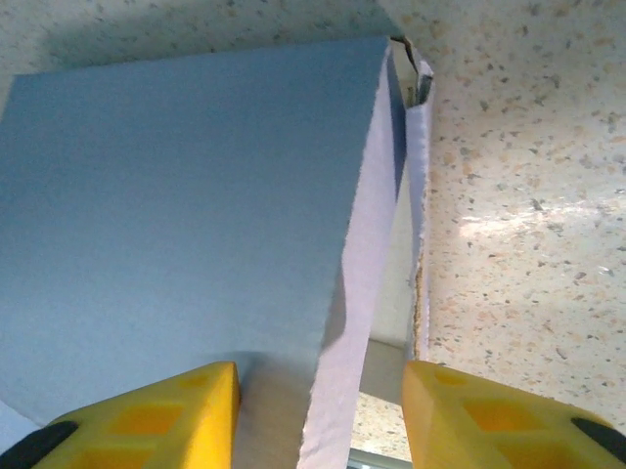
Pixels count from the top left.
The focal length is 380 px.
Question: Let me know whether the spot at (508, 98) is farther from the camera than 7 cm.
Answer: Yes

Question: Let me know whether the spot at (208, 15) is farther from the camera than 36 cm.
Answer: No

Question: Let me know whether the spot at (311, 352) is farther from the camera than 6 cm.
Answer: Yes

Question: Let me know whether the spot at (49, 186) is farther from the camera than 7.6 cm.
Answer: Yes

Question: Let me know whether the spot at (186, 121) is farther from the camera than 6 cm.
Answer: Yes

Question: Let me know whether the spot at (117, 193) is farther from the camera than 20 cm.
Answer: No

